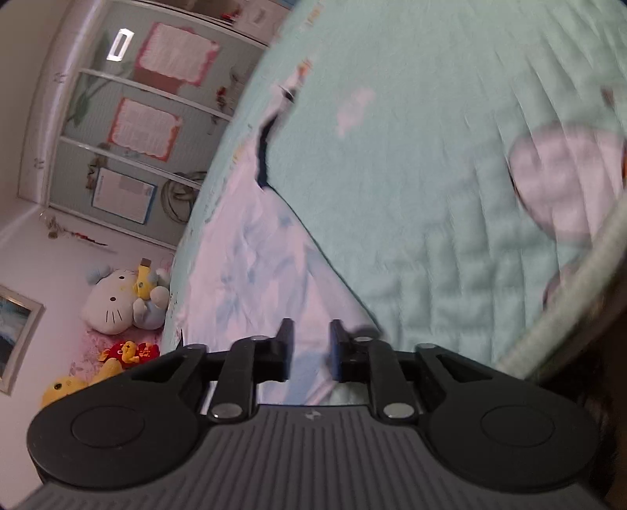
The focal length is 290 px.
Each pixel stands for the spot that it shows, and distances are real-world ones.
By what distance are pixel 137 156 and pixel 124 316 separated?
1.683m

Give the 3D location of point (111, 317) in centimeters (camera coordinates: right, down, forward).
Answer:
(-103.4, 30.4, 119.9)

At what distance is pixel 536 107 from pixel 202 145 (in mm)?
2643

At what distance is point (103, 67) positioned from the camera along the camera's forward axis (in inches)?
64.40

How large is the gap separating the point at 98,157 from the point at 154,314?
1.925 meters

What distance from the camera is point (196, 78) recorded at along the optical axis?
1961 millimetres

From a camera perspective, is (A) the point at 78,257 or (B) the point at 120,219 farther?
(B) the point at 120,219

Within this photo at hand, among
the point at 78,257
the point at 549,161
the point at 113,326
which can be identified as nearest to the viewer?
the point at 549,161

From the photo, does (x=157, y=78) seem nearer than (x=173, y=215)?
Yes

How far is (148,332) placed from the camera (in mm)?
1324

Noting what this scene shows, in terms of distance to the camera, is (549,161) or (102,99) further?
(102,99)

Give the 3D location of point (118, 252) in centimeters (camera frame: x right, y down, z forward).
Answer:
(-146.7, -3.4, 182.6)

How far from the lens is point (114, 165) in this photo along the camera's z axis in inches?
85.89

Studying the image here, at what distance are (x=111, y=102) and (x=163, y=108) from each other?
1.770 feet

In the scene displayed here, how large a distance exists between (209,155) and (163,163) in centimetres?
44.4

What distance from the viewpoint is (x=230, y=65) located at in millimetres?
1967

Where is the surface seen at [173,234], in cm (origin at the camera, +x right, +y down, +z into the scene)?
(-143.8, -23.6, 271.5)

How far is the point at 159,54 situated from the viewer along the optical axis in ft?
5.712

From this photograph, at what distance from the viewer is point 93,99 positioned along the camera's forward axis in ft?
5.804

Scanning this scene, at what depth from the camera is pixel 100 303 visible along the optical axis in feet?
4.060

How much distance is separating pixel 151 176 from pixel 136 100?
74.3 centimetres

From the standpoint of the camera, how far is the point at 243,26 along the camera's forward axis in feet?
5.847

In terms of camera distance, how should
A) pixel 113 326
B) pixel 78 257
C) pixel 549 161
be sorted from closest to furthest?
1. pixel 549 161
2. pixel 113 326
3. pixel 78 257
